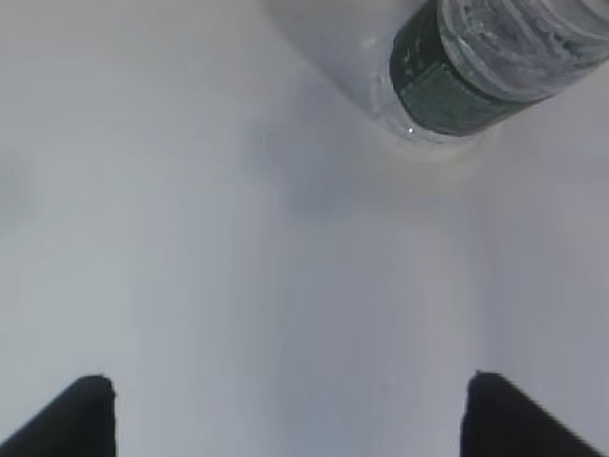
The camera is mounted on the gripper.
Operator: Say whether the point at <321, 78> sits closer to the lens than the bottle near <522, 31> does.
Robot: no
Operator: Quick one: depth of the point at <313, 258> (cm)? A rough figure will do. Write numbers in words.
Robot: thirty-two centimetres
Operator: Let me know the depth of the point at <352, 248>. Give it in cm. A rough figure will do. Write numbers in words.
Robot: thirty-three centimetres
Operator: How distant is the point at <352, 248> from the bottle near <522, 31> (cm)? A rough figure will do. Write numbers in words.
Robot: thirteen centimetres
